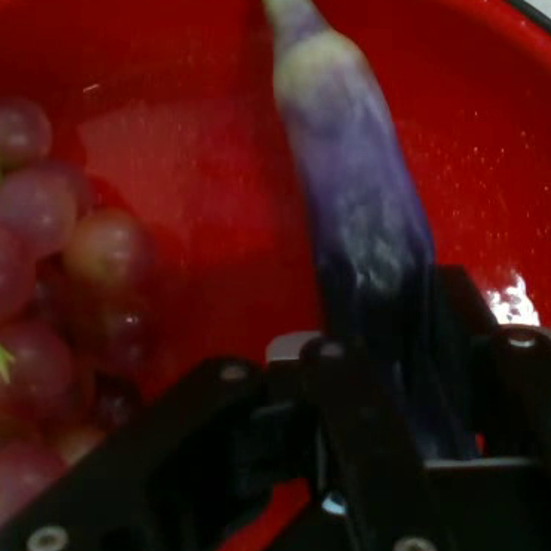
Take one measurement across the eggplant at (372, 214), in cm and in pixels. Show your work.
Real size ~ 2.6 cm
Edge pixels: (309, 228), (421, 204)
Size in pixels = sqrt((421 - 309)**2 + (228 - 204)**2) = 115 px
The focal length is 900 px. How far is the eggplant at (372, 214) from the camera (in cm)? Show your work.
Depth = focal length * real size / size in pixels = 900 * 2.6 / 115 = 20.3 cm
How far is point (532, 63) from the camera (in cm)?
20.3
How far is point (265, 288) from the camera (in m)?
0.240
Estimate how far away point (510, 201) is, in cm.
22.7
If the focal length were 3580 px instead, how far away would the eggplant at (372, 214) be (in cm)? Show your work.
Depth = focal length * real size / size in pixels = 3580 * 2.6 / 115 = 80.9 cm
